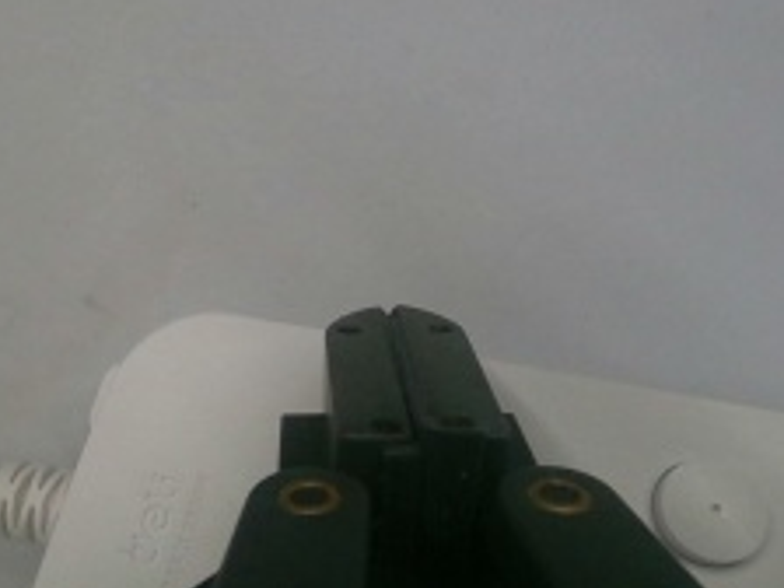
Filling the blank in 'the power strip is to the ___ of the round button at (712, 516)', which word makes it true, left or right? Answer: left
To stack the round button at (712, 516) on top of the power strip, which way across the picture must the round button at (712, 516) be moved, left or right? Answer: left
